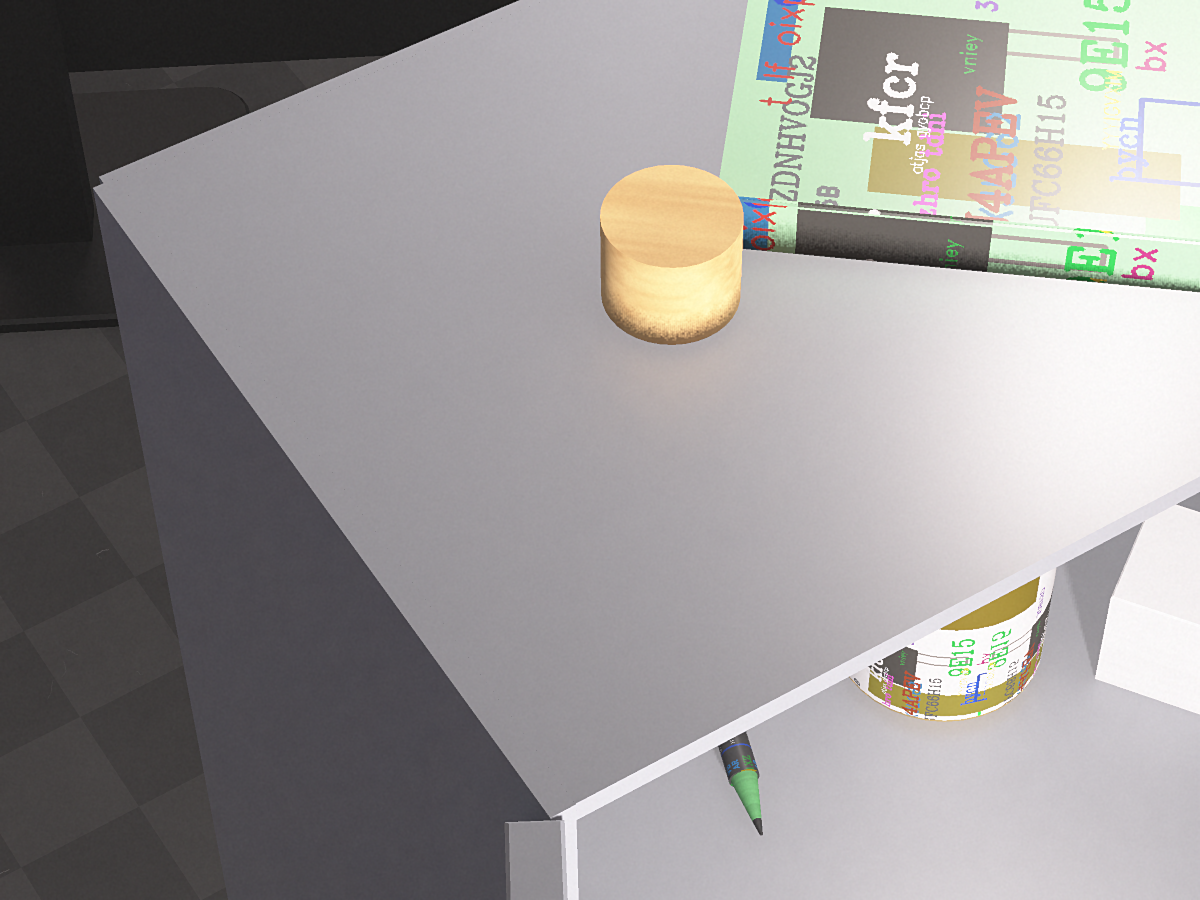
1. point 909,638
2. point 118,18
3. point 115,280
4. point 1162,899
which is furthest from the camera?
point 118,18

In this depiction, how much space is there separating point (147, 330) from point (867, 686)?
0.326 m

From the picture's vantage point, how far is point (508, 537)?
0.771 m

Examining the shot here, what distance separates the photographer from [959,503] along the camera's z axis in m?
0.777

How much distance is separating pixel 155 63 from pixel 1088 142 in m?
0.823

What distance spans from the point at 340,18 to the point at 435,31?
49 mm

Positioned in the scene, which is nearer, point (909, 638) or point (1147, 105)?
point (909, 638)

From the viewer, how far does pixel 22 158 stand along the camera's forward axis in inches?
61.92

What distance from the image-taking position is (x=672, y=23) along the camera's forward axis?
892mm

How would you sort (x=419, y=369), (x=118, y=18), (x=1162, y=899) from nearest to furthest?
(x=419, y=369) < (x=1162, y=899) < (x=118, y=18)

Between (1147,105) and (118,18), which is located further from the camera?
(118,18)

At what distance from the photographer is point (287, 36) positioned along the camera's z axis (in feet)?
5.109

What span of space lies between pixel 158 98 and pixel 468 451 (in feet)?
3.104

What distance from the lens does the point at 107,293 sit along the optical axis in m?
1.598

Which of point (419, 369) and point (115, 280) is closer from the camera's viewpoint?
point (419, 369)

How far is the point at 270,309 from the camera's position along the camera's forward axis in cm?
82.1

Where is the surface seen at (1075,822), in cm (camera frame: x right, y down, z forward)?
(16.2, 12.7, 105.0)

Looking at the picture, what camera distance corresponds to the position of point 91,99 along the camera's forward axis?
169.1 cm

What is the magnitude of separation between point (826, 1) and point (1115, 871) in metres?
0.335

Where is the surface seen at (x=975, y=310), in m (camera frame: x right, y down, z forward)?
(0.100, -0.037, 0.819)

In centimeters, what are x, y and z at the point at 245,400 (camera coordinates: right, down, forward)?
(-9.2, -1.3, 80.1)

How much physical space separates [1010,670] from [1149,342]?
0.888 feet

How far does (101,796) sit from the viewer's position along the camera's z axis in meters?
1.410
